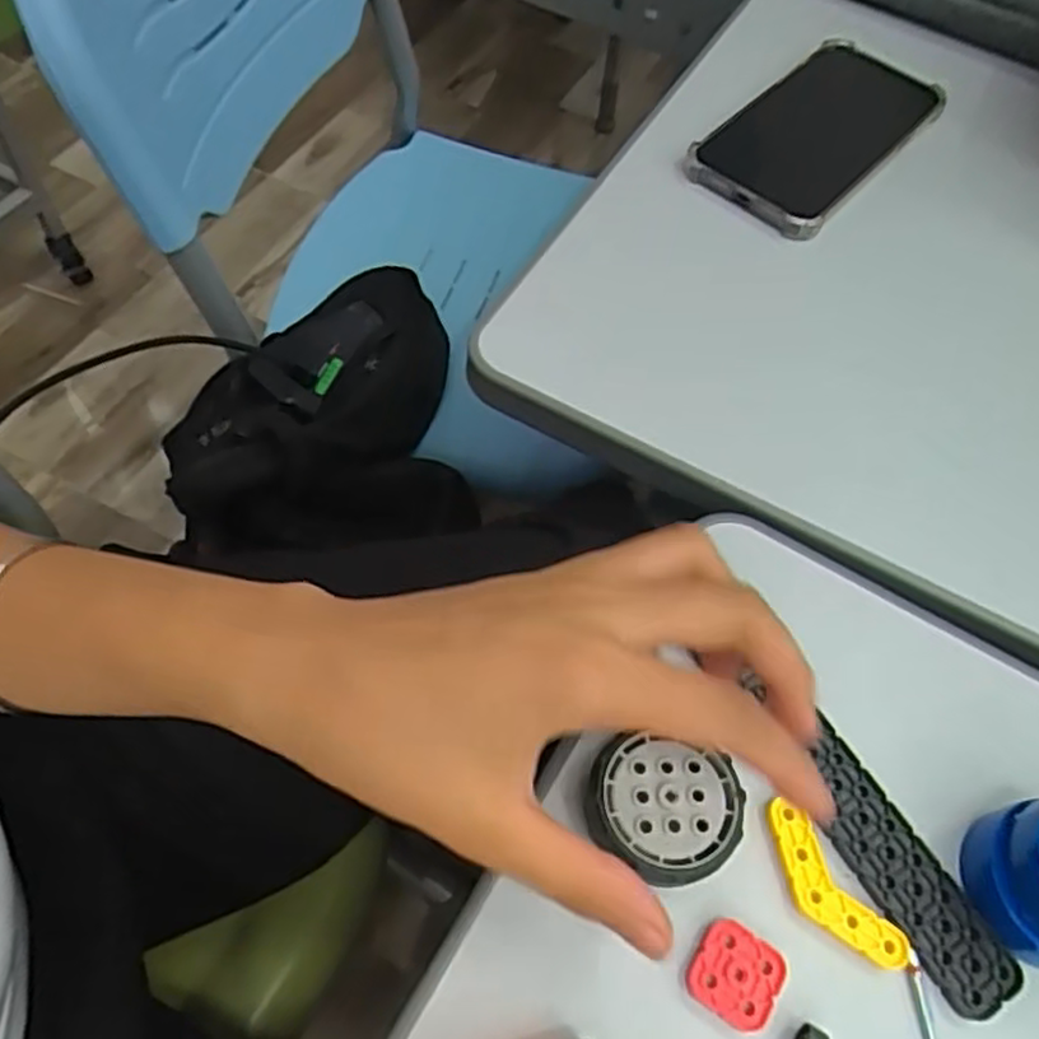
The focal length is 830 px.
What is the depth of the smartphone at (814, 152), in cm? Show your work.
Edges: (683, 167), (944, 93)
Physical size across the line of sight ≈ 15.7 cm
Apparent size = √((944 - 683)² + (167 - 93)²) = 271 px
Depth = focal length · physical size / apparent size = 830 · 15.7 / 271 = 48.1 cm
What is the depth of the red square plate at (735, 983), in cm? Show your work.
Edges: (695, 947), (776, 1004)
Physical size across the line of sight ≈ 3.0 cm
Apparent size = √((776 - 695)² + (1004 - 947)²) = 99 px
Depth = focal length · physical size / apparent size = 830 · 3.0 / 99 = 25.2 cm
